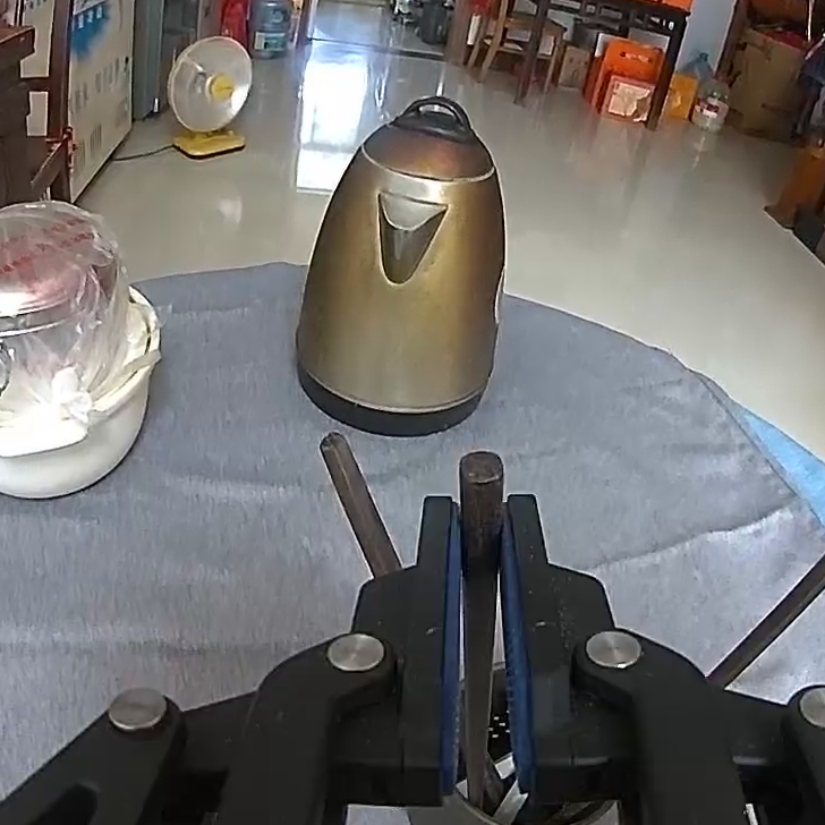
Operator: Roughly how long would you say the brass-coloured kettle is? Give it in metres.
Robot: 0.243 meters.
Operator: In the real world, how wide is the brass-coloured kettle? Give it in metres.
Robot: 0.135 meters.
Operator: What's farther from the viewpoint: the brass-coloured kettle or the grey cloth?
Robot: The brass-coloured kettle.
